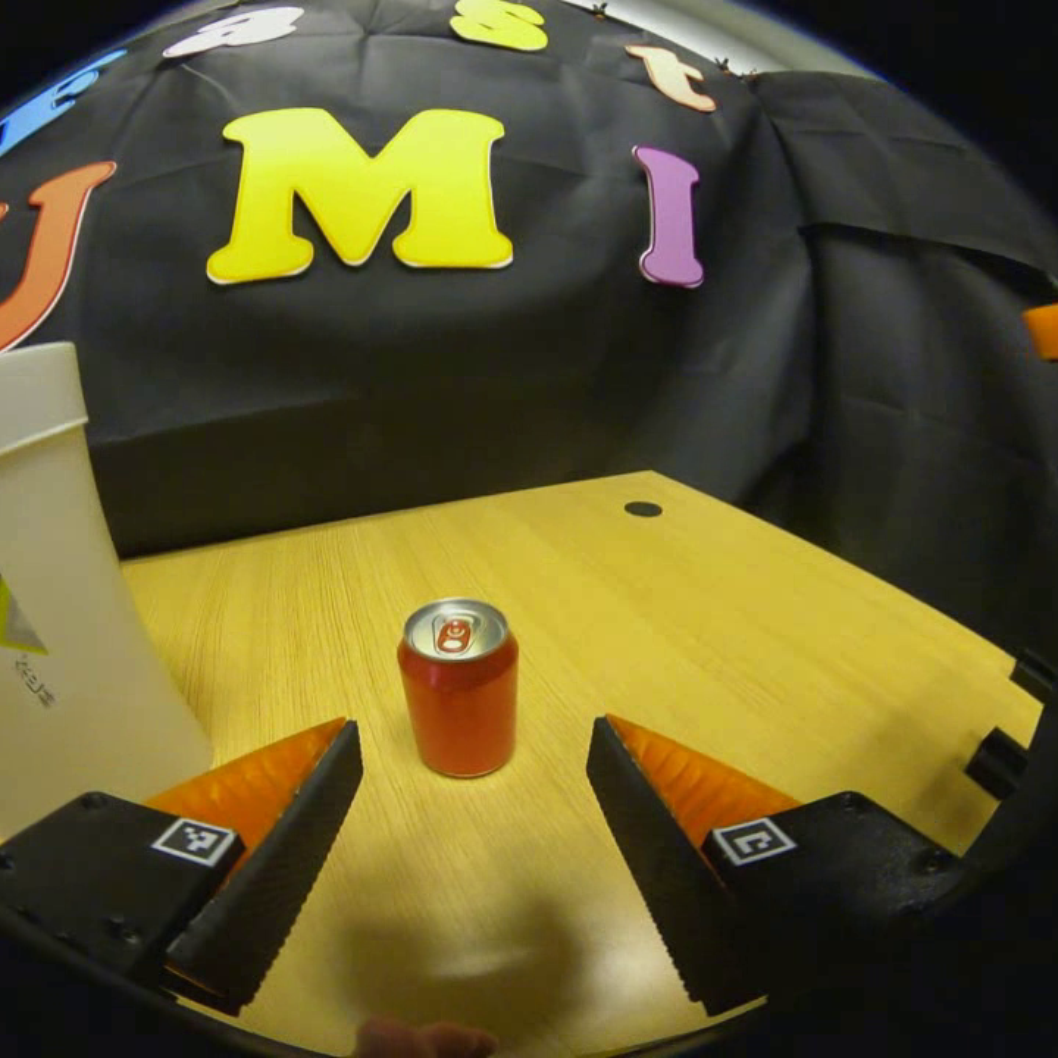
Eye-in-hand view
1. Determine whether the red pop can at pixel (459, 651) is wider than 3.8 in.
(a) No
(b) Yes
(a) No
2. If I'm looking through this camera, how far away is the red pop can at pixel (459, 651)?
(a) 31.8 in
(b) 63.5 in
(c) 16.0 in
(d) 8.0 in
(d) 8.0 in
